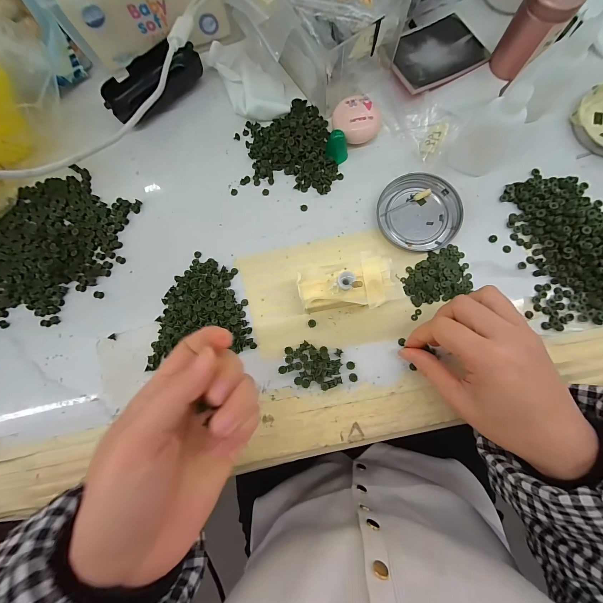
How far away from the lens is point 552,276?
0.262m

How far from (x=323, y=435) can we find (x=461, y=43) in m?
0.428

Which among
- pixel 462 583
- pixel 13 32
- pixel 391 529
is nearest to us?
pixel 462 583

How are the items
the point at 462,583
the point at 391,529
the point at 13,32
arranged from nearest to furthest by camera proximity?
the point at 462,583, the point at 391,529, the point at 13,32

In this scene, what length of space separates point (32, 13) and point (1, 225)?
0.214m

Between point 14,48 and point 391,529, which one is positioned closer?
point 391,529

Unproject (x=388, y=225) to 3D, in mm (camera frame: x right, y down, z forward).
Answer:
(86, -76, 278)

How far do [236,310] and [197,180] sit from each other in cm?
15.3

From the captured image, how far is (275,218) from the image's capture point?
29.2 cm

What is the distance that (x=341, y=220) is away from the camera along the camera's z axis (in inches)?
11.21

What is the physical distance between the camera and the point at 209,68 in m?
0.317

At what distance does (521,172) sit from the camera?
0.914ft

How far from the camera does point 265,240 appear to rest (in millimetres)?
288

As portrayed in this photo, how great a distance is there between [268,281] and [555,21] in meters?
0.339

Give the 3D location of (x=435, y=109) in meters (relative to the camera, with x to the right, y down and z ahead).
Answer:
(0.139, -0.201, 0.292)

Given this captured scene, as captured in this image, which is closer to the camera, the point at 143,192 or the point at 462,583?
the point at 462,583

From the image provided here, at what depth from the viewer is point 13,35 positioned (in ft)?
0.832

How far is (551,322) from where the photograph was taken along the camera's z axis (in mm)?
254

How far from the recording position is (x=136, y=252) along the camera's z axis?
0.977 ft

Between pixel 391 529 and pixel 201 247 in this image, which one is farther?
pixel 201 247

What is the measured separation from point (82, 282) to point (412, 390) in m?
0.349

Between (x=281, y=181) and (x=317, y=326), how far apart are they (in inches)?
6.26

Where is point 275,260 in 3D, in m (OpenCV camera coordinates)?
(-0.027, -0.043, 0.284)
